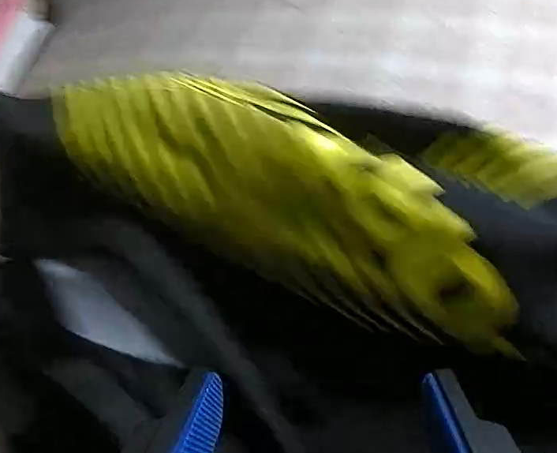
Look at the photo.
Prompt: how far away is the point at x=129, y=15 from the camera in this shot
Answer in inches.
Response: 17.5 in

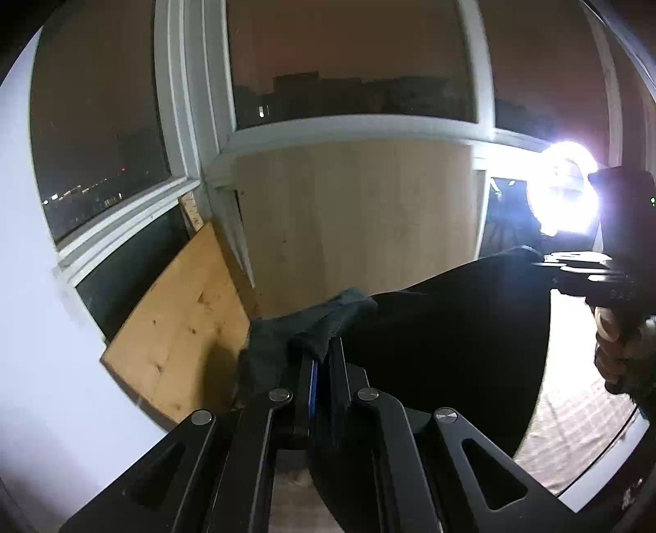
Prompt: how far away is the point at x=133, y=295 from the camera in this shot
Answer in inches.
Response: 13.3 in

